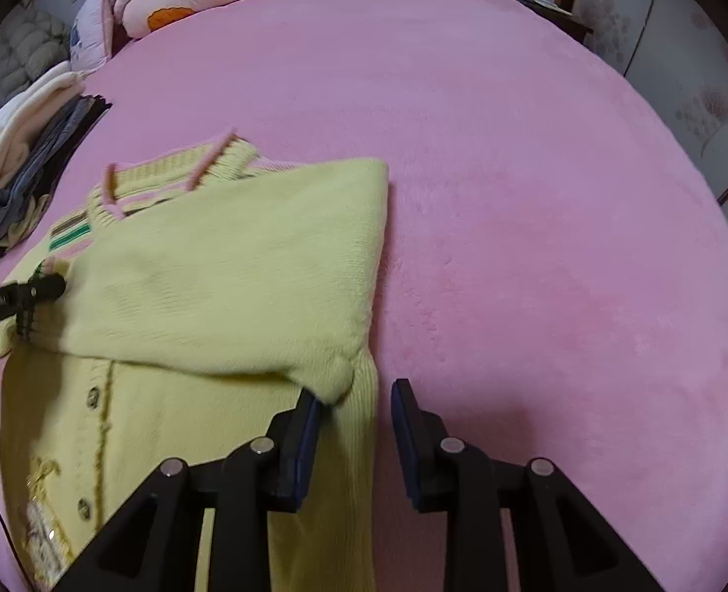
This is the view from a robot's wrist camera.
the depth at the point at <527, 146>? around 18.2cm
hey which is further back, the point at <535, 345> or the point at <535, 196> the point at <535, 196>
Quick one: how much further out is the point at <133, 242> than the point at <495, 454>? around 4.1cm
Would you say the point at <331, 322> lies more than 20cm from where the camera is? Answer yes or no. no
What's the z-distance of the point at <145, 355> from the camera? around 12.4cm
